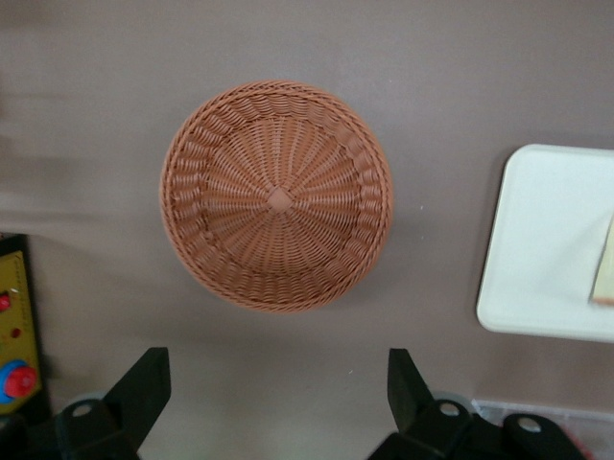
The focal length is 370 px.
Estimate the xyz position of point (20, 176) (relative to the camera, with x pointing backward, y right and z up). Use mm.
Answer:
(-529, -414, 83)

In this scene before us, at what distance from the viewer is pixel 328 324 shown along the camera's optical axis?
1.846ft

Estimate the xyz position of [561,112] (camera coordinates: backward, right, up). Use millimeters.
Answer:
(-479, 327, 159)

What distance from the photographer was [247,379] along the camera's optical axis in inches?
23.31

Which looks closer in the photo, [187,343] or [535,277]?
[535,277]

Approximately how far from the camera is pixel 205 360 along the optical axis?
58.7 cm

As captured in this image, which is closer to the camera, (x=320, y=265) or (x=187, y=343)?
(x=320, y=265)

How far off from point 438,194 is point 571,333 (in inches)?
11.53

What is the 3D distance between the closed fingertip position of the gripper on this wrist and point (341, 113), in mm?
339

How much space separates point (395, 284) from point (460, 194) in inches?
6.10

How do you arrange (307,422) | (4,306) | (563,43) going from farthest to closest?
(307,422) > (4,306) > (563,43)

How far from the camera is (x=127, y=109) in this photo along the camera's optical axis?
501mm

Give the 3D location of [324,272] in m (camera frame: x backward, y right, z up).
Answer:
(-0.514, 0.021, -0.052)

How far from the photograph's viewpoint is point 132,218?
53.7cm

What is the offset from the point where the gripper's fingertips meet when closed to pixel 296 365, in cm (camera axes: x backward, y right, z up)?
(-41.8, -0.8, -15.2)

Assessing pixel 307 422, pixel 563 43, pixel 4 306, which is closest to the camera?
pixel 563 43

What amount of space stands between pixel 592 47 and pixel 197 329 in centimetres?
65.7

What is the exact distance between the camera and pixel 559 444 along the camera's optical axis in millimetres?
89

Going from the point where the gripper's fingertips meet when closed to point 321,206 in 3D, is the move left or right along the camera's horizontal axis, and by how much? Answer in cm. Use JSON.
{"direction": "right", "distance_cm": 2.9}

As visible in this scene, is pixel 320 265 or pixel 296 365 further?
pixel 296 365

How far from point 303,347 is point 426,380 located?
0.199m

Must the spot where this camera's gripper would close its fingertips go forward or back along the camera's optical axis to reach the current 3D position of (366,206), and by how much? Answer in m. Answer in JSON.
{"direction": "forward", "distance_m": 0.328}

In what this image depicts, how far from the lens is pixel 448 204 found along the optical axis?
51.3cm

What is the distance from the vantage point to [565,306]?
0.538 metres

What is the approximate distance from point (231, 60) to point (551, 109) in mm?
419

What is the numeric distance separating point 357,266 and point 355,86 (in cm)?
23.4

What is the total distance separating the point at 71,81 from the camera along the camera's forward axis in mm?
496
